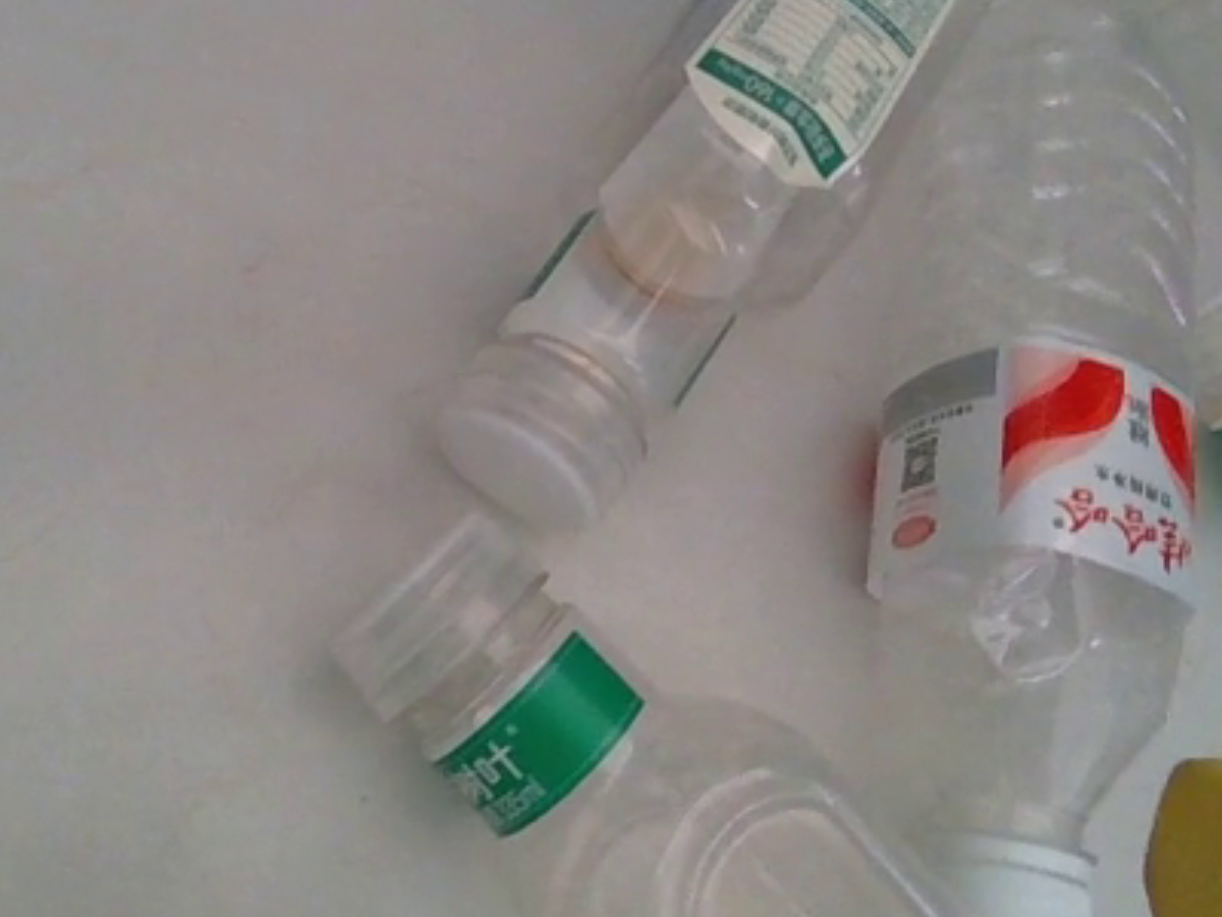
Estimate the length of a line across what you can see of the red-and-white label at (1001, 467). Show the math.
Physical span ≈ 6.5 cm
Edges: (877, 469), (1191, 466)
Span in pixels = sqrt((1191 - 877)^2 + (469 - 466)^2) = 314 px
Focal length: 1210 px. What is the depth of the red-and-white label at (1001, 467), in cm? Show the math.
Depth = focal length * physical span / span in pixels = 1210 * 6.5 / 314 = 25.0 cm
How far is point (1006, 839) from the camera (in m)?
0.23
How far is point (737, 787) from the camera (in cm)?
20.4
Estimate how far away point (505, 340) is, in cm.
24.1
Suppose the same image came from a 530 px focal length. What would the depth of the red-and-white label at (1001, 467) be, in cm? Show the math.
Depth = focal length * physical span / span in pixels = 530 * 6.5 / 314 = 11.0 cm
